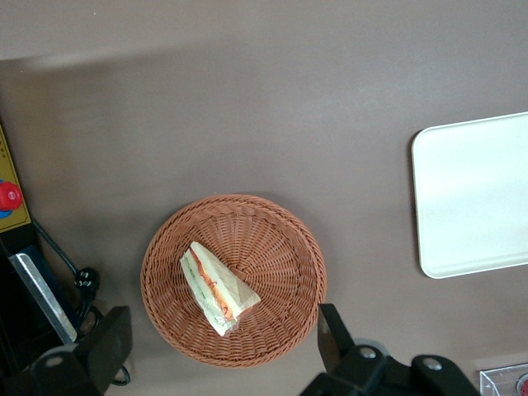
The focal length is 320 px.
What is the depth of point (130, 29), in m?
0.489
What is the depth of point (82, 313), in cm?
54.3
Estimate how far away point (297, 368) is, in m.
0.599
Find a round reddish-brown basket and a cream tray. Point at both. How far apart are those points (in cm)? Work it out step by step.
Round reddish-brown basket: at (280, 239), depth ≈ 53.7 cm
Cream tray: at (478, 199), depth ≈ 54.9 cm
Difference in the image plane ≈ 34.9 cm
Depth difference = 54.9 - 53.7 = 1.2 cm
Total distance = √(difference in the image plane² + depth difference²) = √(34.9² + 1.2²) = 34.9 cm
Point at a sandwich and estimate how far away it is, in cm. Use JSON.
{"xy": [215, 286], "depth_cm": 46.3}
